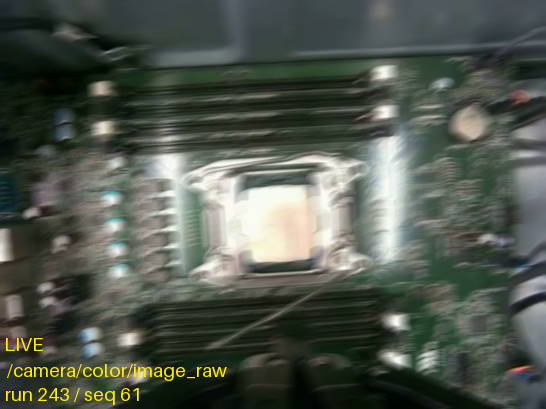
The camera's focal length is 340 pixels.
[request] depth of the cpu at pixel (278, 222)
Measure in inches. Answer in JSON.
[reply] {"estimate_in": 8}
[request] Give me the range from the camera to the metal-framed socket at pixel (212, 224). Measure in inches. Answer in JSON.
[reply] {"estimate_in": 8}
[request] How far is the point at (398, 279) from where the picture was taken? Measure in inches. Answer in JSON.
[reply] {"estimate_in": 8}
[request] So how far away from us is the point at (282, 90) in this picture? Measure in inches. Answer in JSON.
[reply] {"estimate_in": 8}
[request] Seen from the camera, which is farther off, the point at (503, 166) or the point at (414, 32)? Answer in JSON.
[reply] {"estimate": "point at (503, 166)"}
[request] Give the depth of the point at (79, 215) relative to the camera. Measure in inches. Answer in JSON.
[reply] {"estimate_in": 8}
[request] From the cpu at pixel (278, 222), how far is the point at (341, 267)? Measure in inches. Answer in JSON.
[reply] {"estimate_in": 2}
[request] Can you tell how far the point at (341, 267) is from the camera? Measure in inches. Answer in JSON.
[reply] {"estimate_in": 8}
